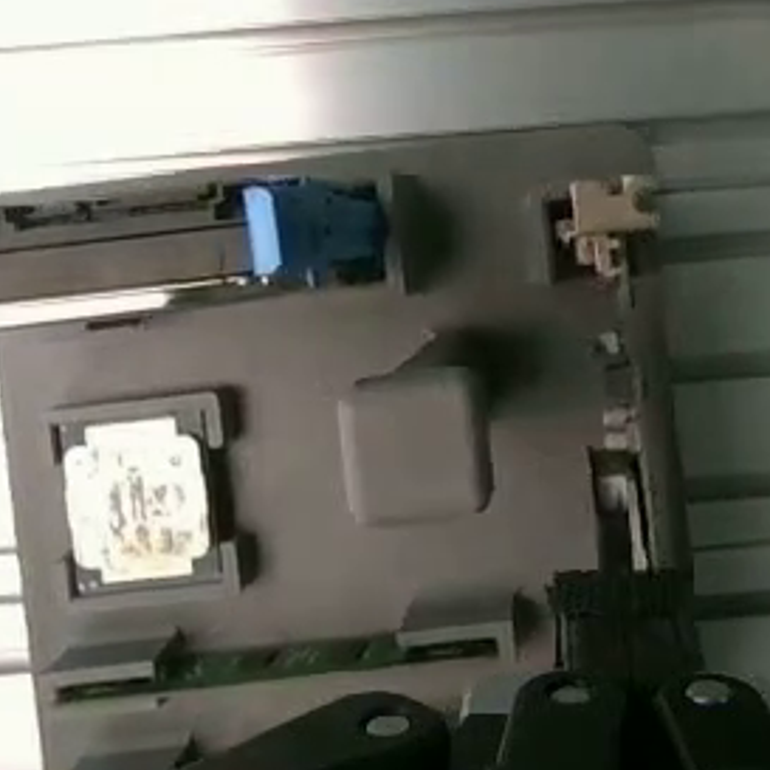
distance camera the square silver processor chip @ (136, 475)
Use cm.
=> 34.4 cm
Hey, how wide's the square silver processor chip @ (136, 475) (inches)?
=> 1.7 in
